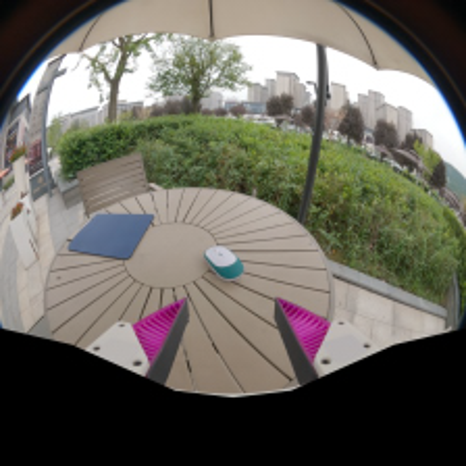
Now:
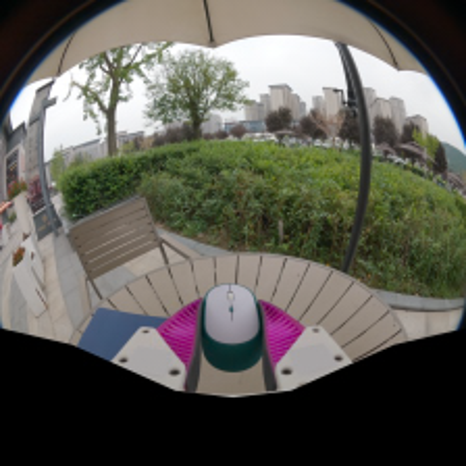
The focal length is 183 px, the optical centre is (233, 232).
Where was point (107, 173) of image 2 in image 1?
[105, 138]
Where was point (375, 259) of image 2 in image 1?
[341, 236]
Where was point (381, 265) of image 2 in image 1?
[346, 243]
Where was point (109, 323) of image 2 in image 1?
[104, 221]
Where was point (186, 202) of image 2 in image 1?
[174, 167]
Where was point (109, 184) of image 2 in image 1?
[106, 147]
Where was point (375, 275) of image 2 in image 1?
[338, 250]
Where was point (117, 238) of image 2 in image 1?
[114, 182]
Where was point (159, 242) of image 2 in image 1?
[147, 189]
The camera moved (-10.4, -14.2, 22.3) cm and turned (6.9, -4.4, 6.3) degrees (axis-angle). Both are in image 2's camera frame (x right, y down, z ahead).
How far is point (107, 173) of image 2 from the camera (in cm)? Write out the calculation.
Same point in image 1: (105, 138)
Lens distortion: too large to triangulate
Depth by eye ~ 239.0 cm
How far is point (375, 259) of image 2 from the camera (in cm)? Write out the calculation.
Same point in image 1: (341, 236)
Lens distortion: too large to triangulate
Depth by eye ~ 120.6 cm
